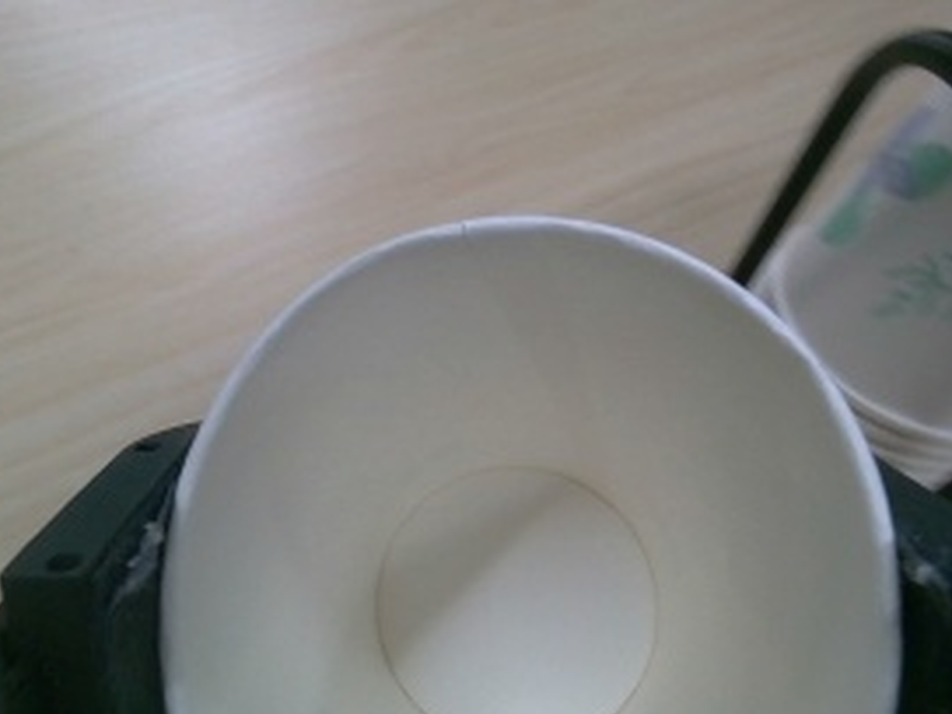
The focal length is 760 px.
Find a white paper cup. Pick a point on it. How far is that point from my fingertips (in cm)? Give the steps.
Where the fingertips would meet: pixel (475, 470), depth ≈ 11.4 cm
White paper cup: pixel (526, 579), depth ≈ 11.0 cm
Ahead = object depth − fingertip depth = 11.0 − 11.4 = -0.4 cm
Right of the fingertips ≈ 0.7 cm
Down from the fingertips ≈ 1.5 cm
Total distance = √(ahead² + right² + down²) = √((-0.4)² + 0.7² + 1.5²) = 1.7 cm
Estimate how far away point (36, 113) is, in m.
0.281
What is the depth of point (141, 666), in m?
0.072
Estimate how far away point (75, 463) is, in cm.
20.5
